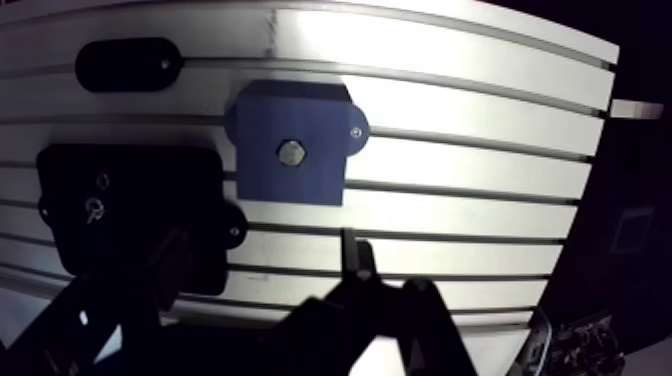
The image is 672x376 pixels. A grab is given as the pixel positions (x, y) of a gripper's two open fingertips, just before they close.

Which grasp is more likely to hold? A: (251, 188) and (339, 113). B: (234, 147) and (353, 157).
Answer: B

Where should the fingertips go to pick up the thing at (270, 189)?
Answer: [[233, 135], [356, 143]]

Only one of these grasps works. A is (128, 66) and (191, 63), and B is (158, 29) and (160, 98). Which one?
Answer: B

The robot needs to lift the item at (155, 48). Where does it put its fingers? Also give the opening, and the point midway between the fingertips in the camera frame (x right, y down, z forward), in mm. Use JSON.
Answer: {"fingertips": [[118, 20], [120, 108]], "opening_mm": 79, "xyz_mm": [-184, -114, 278]}

